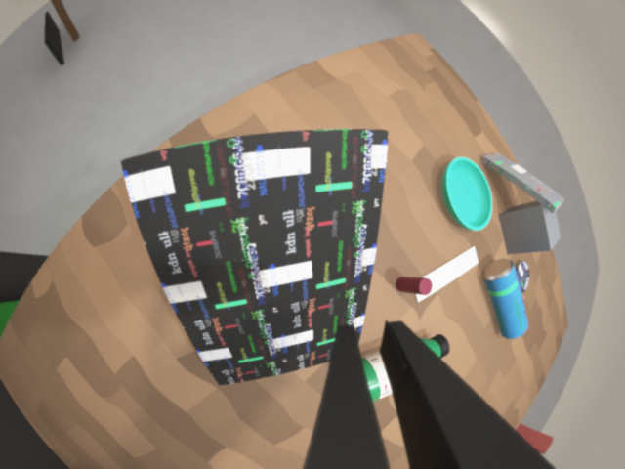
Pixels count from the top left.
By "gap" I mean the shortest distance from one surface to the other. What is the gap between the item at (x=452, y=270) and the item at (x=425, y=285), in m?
~0.005 m.
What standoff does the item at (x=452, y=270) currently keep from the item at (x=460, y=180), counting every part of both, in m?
~0.028 m.
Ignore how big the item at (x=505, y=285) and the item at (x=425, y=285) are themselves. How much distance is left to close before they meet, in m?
~0.139 m.
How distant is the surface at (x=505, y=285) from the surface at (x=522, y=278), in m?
~0.152 m.
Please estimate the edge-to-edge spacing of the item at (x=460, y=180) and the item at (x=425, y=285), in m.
~0.106 m.
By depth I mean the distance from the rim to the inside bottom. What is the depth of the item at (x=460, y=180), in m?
~0.019 m.
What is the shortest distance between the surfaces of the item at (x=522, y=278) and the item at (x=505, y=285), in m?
~0.038 m.
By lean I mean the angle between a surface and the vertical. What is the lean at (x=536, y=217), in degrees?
~0 deg.
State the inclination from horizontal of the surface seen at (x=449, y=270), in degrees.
~1 deg.
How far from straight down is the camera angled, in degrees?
~16 deg.
